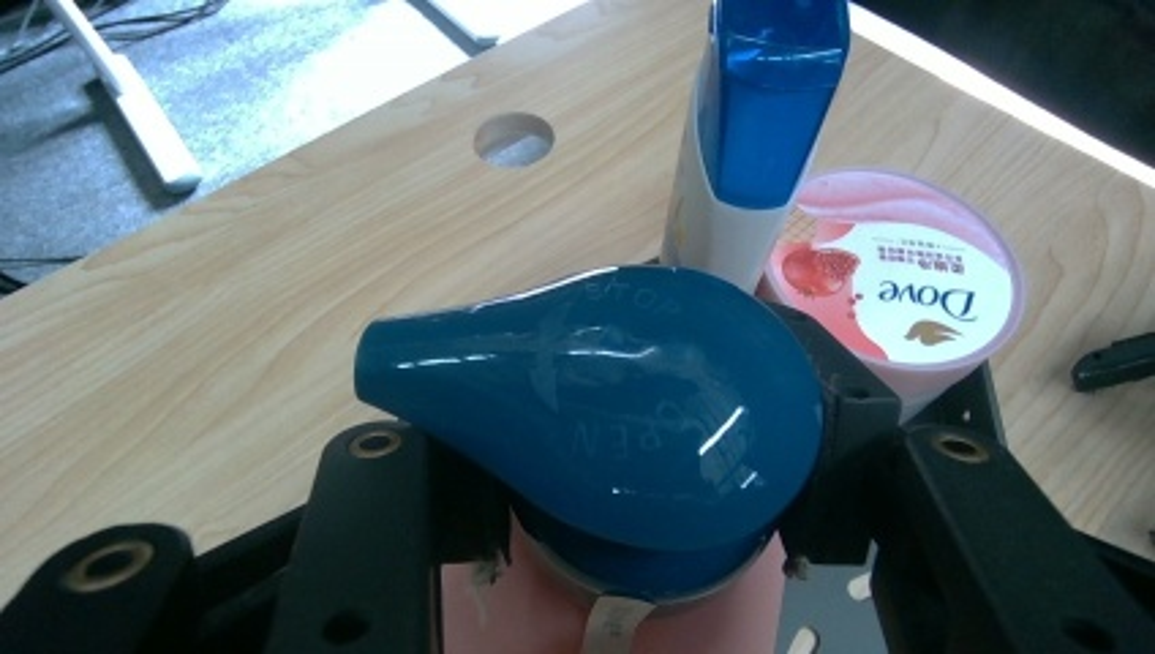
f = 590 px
Where in 3D space is the blue-capped bottle, relative to the camera? Use the camera axes x right, y down, z forward and give the answer in millimetres. (46, -66, 134)
What is the camera-relative position of the pink Dove jar, in millimetres, with the axes x right, y down, z forward? (117, -24, 220)
